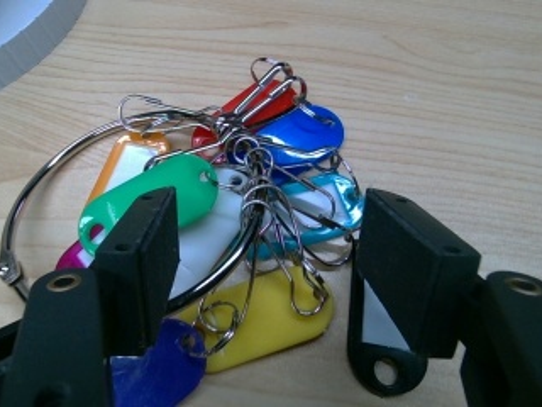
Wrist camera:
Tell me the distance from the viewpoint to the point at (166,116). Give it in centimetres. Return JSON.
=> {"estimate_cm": 14.0}
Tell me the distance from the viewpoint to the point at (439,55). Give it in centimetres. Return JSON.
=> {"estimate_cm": 16.3}
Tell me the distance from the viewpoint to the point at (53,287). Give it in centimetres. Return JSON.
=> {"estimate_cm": 5.9}
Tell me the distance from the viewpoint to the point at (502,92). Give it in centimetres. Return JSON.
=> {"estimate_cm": 15.4}
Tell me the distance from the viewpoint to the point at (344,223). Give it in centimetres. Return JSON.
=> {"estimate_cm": 12.1}
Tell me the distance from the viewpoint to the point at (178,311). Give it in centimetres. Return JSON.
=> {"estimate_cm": 10.2}
